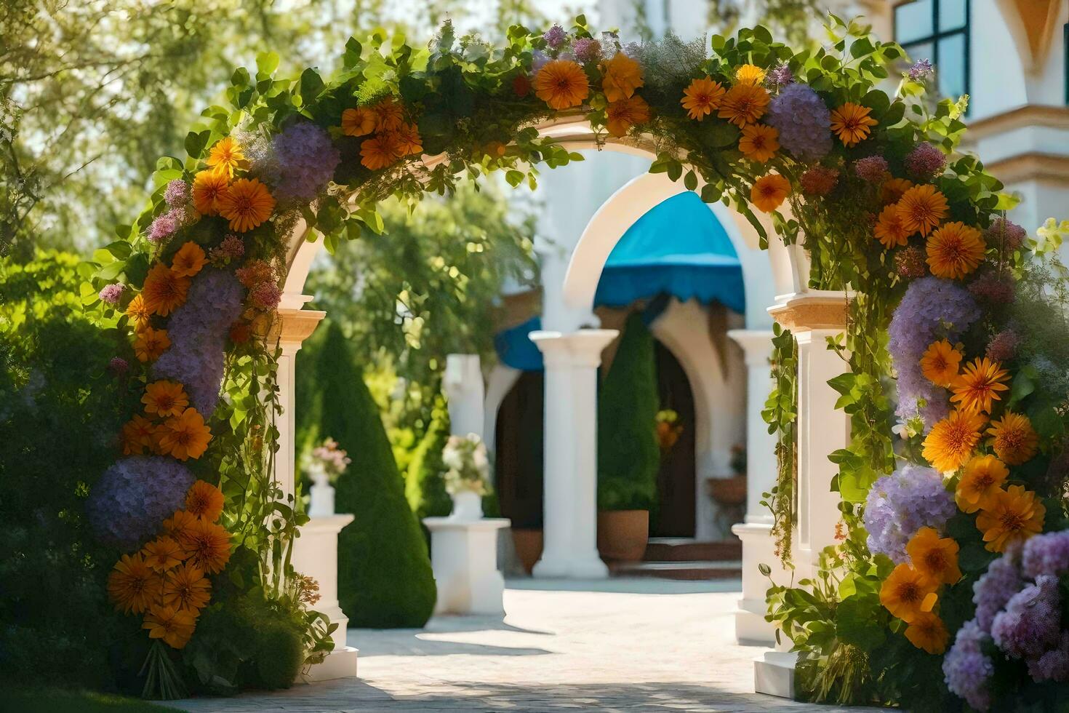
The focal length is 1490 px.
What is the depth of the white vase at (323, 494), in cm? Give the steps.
Endpoints: (322, 470), (321, 517)
True size ≈ 34.1 cm
Size in the image = √((322 - 321)² + (517 - 470)²) = 47 px
Depth = focal length × true size / size in the image = 1490 × 34.1 / 47 = 1081.0 cm
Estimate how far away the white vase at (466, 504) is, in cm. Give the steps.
Endpoints: (449, 516), (482, 516)
True size ≈ 27.4 cm
Size in the image = 482 - 449 = 33 px
Depth = focal length × true size / size in the image = 1490 × 27.4 / 33 = 1237.2 cm
